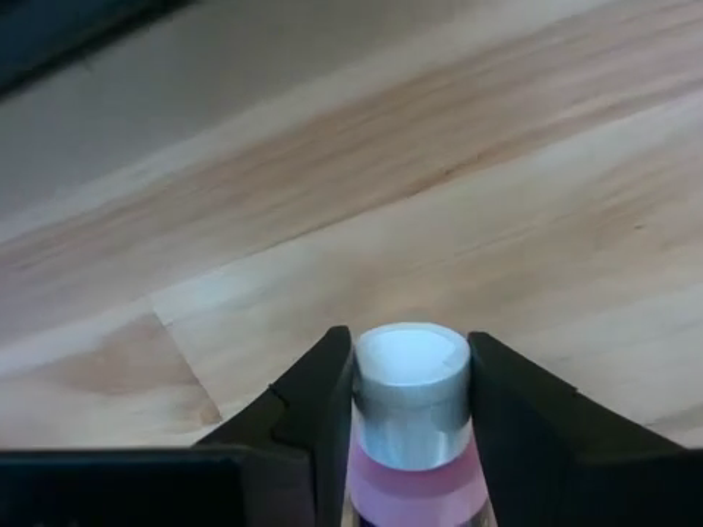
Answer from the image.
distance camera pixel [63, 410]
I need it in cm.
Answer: 13.9 cm
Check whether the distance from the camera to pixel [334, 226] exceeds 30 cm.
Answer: Nope
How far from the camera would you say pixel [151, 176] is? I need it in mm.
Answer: 109 mm
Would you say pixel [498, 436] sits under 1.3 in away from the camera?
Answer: Nope
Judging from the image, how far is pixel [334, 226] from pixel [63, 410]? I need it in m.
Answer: 0.100 m
